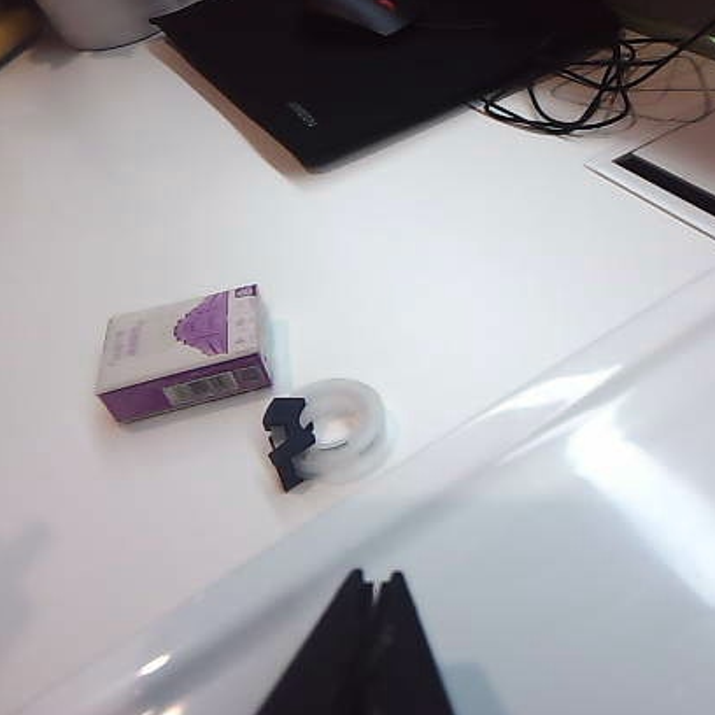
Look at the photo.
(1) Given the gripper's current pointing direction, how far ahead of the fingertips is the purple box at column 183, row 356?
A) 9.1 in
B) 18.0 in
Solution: A) 9.1 in
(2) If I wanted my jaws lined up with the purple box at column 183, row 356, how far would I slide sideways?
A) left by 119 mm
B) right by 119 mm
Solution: A) left by 119 mm
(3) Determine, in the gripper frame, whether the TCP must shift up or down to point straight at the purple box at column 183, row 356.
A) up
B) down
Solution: B) down
